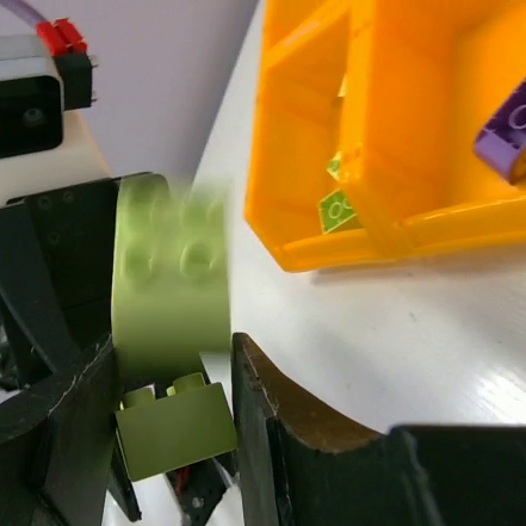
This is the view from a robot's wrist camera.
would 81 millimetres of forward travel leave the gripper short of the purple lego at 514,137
yes
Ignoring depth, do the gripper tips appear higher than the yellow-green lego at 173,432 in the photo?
yes
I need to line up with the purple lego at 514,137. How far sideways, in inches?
7.2 inches to the right
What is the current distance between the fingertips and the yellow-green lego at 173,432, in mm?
approximately 32 millimetres
